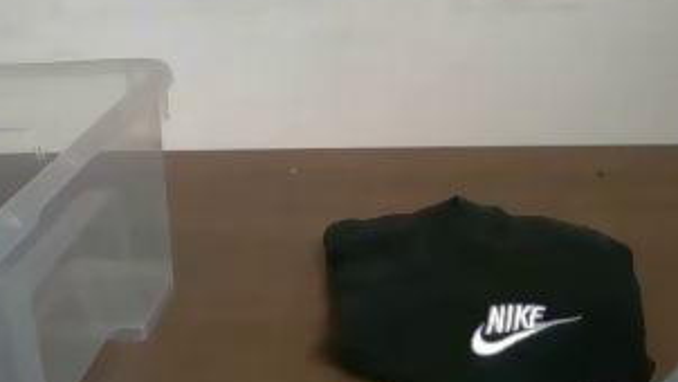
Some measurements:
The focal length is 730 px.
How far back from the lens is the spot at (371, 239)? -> Close to 44.4 cm.
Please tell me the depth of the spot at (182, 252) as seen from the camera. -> 49.5 cm, roughly.
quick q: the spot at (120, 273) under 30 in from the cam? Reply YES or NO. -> YES.
